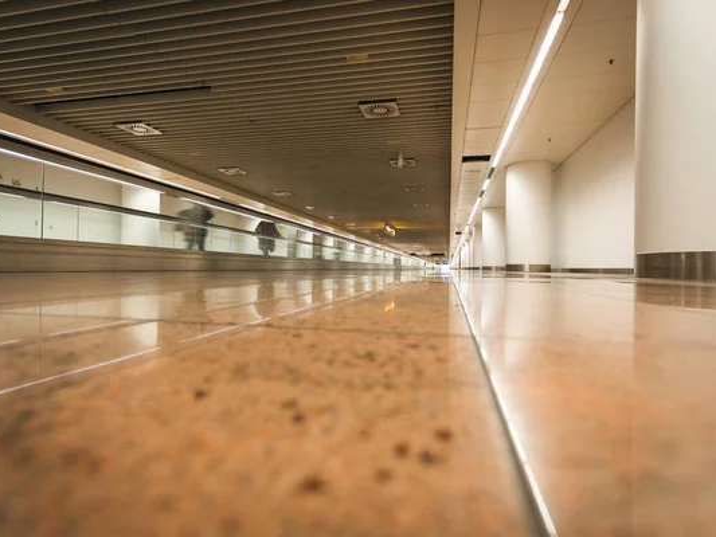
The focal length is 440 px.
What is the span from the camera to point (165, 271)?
947 centimetres

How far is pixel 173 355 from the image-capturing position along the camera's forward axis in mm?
747

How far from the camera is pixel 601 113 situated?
987 cm

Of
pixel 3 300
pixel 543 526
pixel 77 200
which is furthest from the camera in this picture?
pixel 77 200

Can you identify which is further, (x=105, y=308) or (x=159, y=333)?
(x=105, y=308)

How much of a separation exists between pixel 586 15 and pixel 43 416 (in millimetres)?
7212

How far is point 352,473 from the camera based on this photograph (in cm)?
31

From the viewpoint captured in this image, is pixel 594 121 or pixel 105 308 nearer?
pixel 105 308

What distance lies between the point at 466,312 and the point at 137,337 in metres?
1.06

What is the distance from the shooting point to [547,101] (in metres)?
8.96

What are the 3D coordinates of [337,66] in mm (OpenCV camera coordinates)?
(-331, -3290, 7148)

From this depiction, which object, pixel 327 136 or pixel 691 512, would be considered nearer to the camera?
pixel 691 512

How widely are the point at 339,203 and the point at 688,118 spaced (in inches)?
658

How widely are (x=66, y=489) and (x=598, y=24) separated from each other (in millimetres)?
7560

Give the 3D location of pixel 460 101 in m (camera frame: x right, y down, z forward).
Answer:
(1.86, -3.05, 8.03)

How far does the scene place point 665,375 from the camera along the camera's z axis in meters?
0.58

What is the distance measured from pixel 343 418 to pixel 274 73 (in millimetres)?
7898

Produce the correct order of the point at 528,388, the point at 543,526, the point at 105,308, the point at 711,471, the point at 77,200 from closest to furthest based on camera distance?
1. the point at 543,526
2. the point at 711,471
3. the point at 528,388
4. the point at 105,308
5. the point at 77,200

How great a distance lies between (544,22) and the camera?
573 cm

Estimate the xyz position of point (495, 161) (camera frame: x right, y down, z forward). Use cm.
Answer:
(387, -302, 1250)

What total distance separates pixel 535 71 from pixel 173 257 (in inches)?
324

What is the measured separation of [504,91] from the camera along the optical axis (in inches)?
313

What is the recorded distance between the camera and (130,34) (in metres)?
6.20
